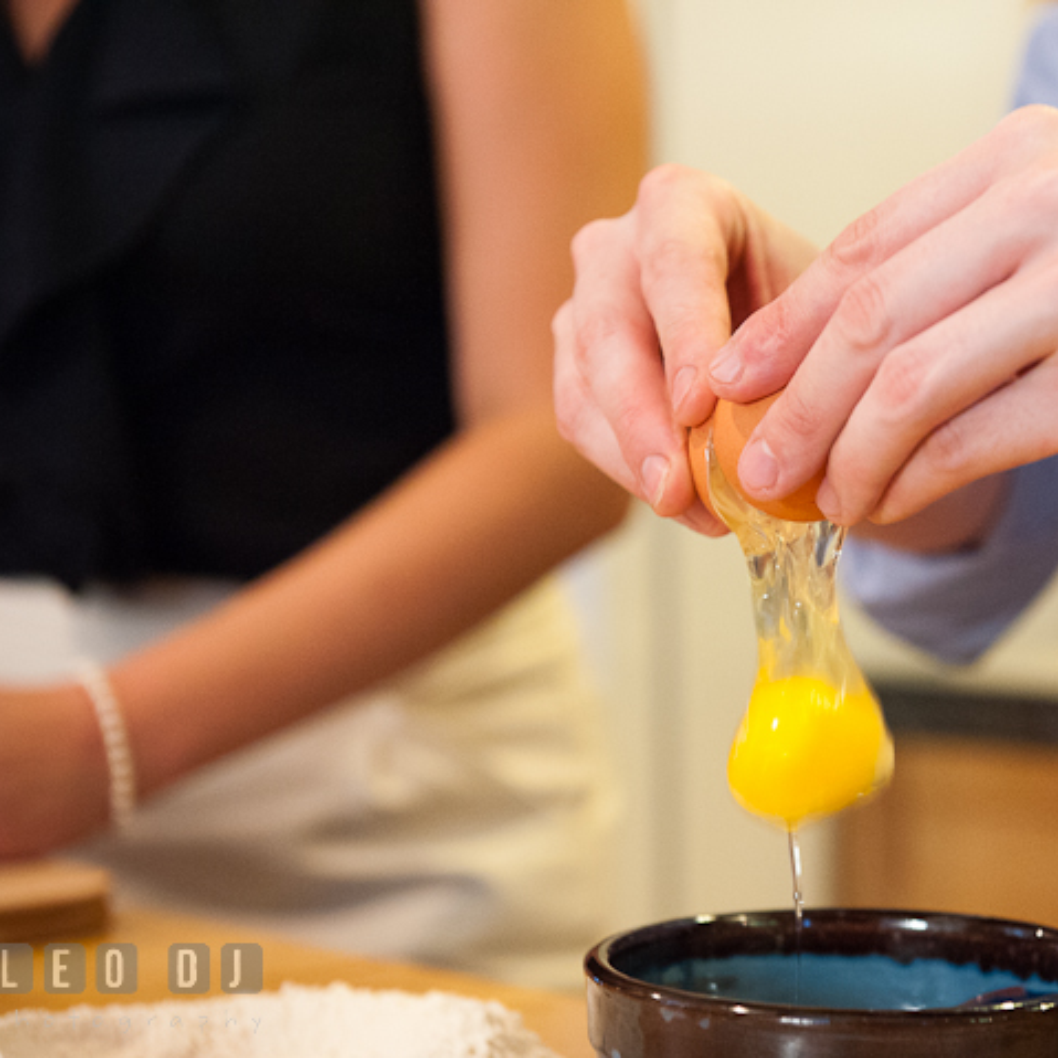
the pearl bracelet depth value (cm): 79.2
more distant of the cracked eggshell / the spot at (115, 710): spot at (115, 710)
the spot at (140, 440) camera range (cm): 88.6
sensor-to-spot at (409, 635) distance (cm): 83.9
